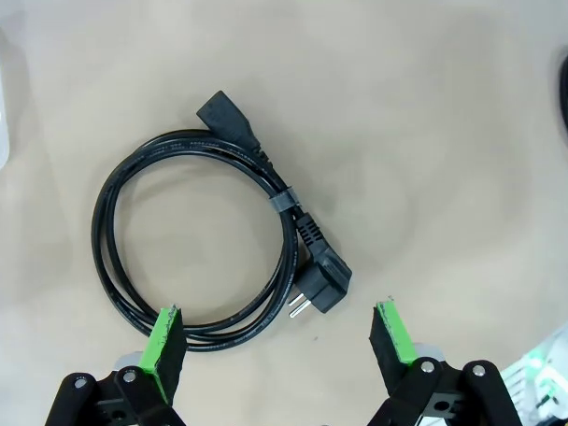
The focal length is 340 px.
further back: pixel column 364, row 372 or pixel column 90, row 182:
pixel column 364, row 372
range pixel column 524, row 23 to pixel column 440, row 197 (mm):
226
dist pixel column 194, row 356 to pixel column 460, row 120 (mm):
291
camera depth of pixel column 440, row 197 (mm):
255
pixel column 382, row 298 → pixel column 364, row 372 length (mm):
69
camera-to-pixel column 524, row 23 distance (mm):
249
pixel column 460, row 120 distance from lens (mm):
250
